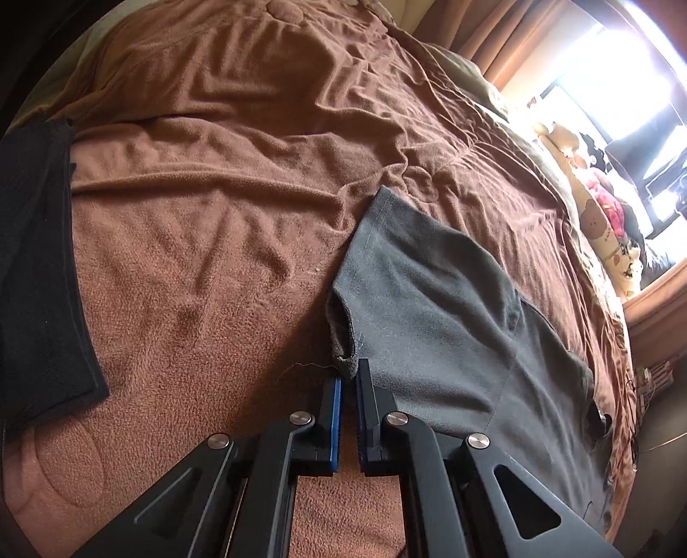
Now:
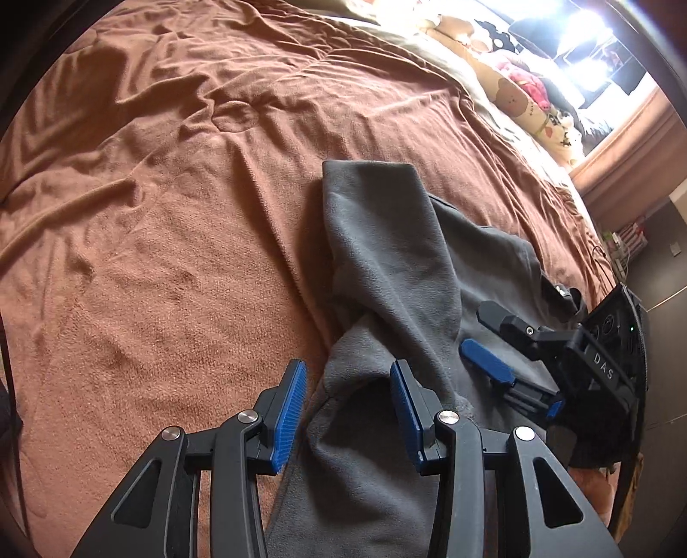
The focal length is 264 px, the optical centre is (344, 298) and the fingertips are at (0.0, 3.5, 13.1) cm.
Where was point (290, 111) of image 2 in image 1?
[461, 201]
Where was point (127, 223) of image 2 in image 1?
[329, 243]
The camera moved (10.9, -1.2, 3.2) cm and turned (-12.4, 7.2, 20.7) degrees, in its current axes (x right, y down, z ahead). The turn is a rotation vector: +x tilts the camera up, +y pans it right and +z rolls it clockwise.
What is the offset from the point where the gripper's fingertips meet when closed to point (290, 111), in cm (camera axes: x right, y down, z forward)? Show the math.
Match in image 1: (461, 201)
Lens distortion: too large to triangulate
Depth ≈ 23.4 cm
Right of the camera ≈ -6.1 cm
Down from the camera ≈ -20.6 cm
Offset = (right, down, depth) - fingertips = (-6.1, -20.6, 23.4) - (0.0, 3.5, 13.1) = (-6.1, -24.1, 10.3) cm
Between the fingers? no
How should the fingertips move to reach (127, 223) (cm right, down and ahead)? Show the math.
Match in image 1: (329, 243)
Lens distortion: too large to triangulate
Depth ≈ 14.0 cm
Right of the camera ≈ -16.1 cm
Down from the camera ≈ -5.5 cm
Offset = (right, down, depth) - fingertips = (-16.1, -5.5, 14.0) - (0.0, 3.5, 13.1) = (-16.1, -9.0, 0.9) cm
Between the fingers? no
